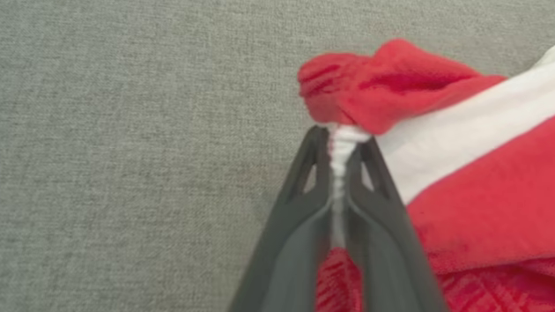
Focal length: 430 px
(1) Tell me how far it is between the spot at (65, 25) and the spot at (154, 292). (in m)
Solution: 0.120 m
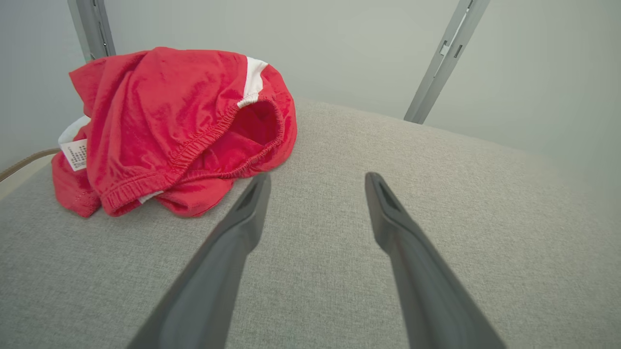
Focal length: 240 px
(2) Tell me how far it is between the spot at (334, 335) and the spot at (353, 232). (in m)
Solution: 0.092 m
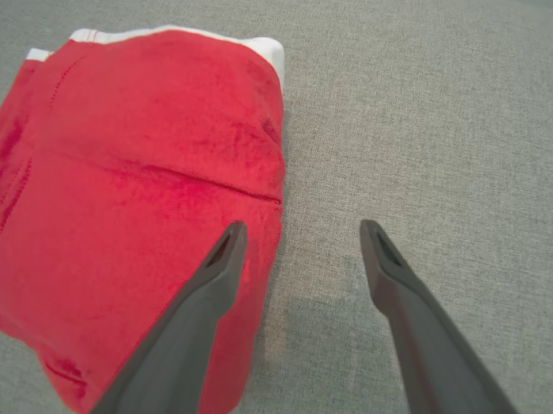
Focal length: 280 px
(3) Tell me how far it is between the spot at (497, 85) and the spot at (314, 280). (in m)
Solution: 0.187 m
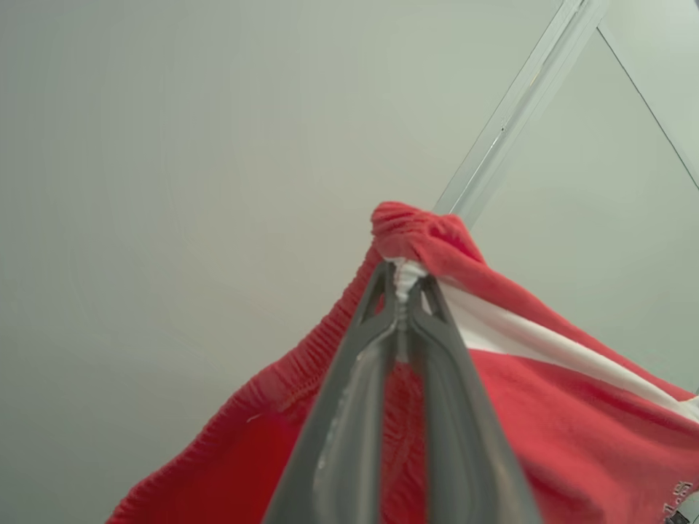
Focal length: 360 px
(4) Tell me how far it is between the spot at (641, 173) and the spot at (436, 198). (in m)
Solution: 0.428 m
